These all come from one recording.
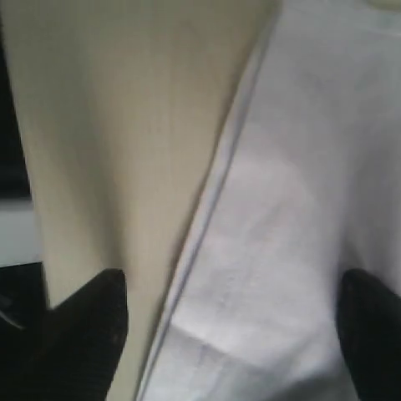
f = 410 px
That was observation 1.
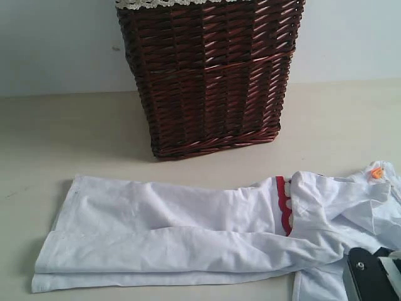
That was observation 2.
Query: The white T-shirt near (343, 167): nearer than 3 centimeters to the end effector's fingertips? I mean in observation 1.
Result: No.
